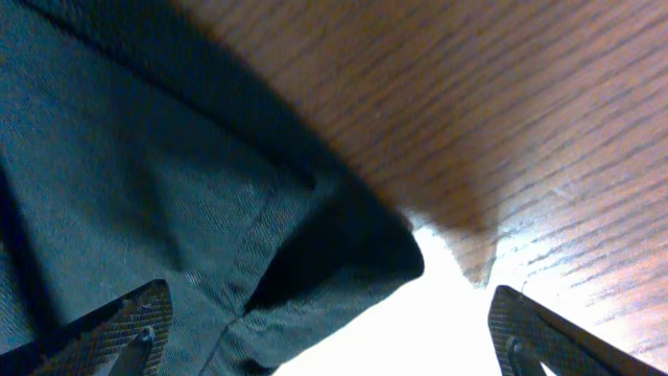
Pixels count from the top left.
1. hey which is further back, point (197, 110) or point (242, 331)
point (242, 331)
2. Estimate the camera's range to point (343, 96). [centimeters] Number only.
8.1
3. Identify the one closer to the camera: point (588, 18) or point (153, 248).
point (588, 18)
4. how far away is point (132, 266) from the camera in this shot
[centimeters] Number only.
10.8
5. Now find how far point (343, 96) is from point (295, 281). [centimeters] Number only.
5.0
